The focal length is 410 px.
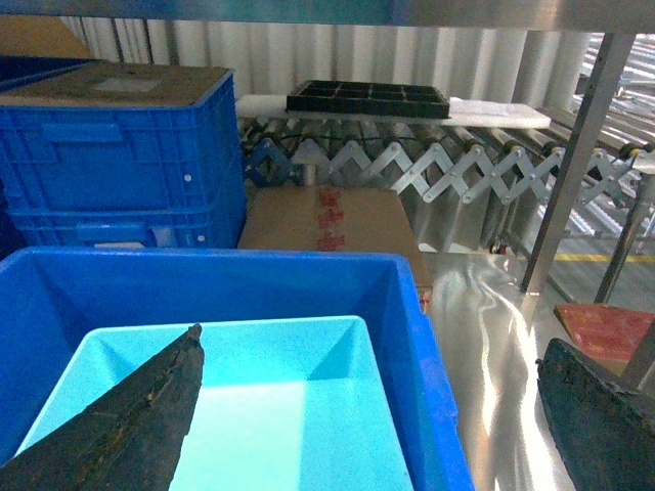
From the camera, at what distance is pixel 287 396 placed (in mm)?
510

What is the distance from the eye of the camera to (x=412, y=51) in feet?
5.124

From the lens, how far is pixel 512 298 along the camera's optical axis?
1.001 meters

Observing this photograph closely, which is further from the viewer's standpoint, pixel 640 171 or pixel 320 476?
pixel 640 171

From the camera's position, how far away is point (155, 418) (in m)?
0.078

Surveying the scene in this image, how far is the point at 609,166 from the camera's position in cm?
110.5

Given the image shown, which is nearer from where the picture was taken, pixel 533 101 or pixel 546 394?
pixel 546 394

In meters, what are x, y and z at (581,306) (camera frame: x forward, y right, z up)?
(1.048, 0.637, -0.134)

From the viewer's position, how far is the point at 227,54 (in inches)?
60.59

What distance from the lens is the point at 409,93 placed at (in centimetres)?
129.7

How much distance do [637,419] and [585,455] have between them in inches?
0.69

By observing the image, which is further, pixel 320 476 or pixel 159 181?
pixel 159 181

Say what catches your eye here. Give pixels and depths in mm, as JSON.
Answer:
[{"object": "blue box", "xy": [267, 408], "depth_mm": 496}]

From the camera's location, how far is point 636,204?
3.681ft

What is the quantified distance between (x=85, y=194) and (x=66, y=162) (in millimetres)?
54

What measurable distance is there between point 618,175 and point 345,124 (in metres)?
0.759

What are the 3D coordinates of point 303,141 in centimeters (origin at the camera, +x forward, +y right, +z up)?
(106.9, -8.0, 29.4)

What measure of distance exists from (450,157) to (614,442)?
1103mm
